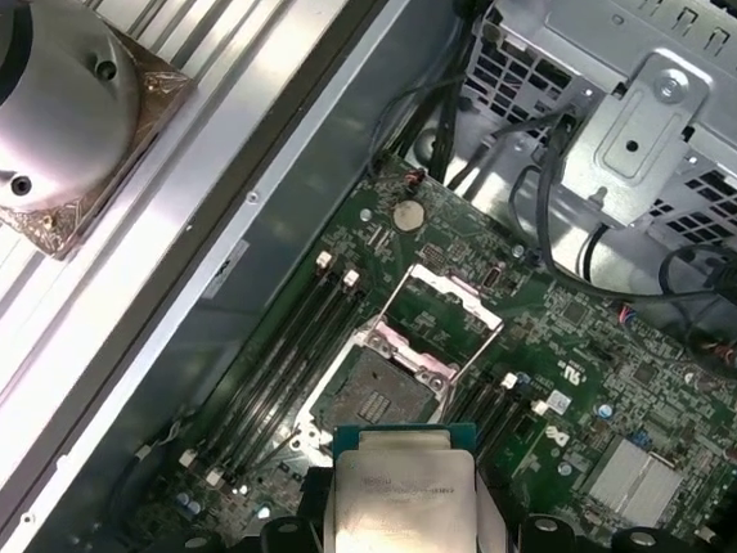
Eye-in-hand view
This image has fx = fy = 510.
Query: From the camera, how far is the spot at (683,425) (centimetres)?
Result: The camera is 31.3 centimetres from the spot at (683,425).
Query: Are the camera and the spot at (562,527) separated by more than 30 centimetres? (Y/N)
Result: N
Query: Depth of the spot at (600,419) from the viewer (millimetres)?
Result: 311 millimetres from the camera.
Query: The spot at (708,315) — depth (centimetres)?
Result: Depth: 32.6 centimetres.
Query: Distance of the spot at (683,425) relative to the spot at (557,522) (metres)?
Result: I get 0.261 metres.
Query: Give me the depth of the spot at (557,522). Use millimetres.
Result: 109 millimetres from the camera.
